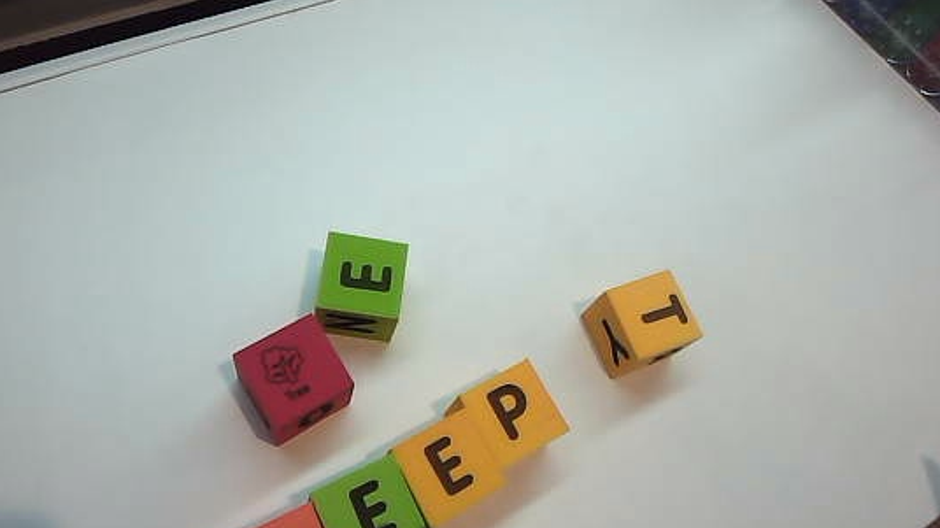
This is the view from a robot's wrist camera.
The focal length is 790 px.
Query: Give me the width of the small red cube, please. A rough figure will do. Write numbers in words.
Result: two inches
